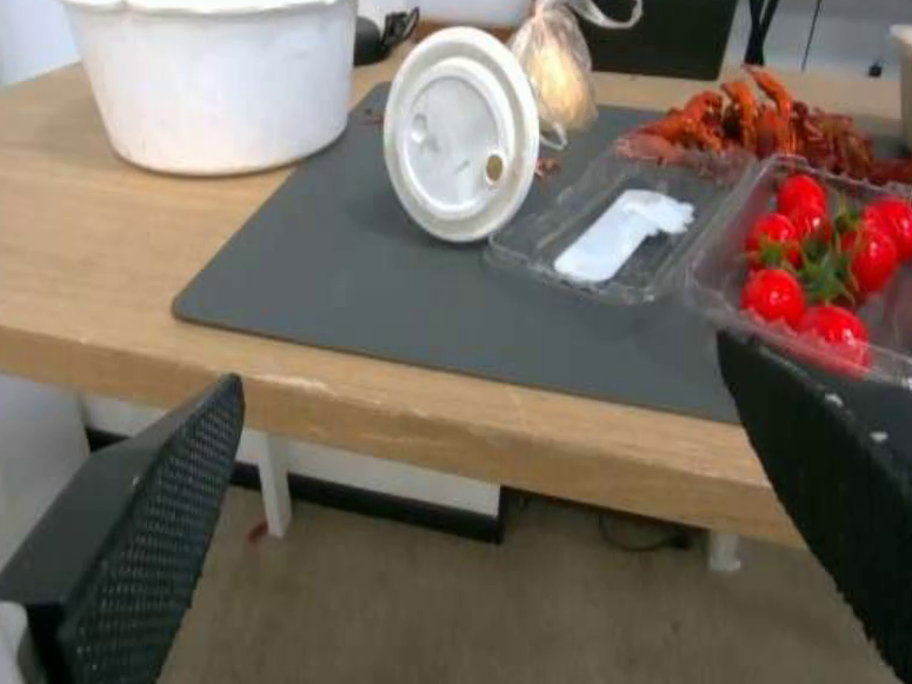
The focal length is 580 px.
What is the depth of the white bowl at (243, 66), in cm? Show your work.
Actual size ≈ 18.5 cm
Opposite edges: (85, 66), (351, 66)
Size in the image = 351 - 85 = 266 px
Distance = focal length × actual size / size in the image = 580 × 18.5 / 266 = 40.3 cm
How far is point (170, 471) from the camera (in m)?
0.090
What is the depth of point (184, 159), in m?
0.404
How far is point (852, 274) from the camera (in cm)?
29.3
